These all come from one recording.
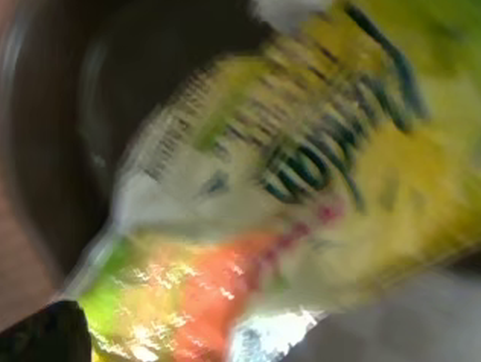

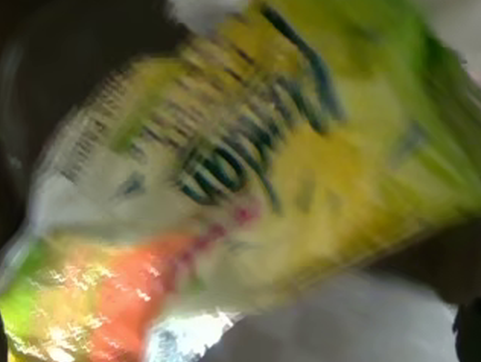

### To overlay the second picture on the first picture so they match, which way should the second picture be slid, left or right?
right

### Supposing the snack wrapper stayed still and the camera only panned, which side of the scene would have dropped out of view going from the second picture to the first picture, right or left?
right

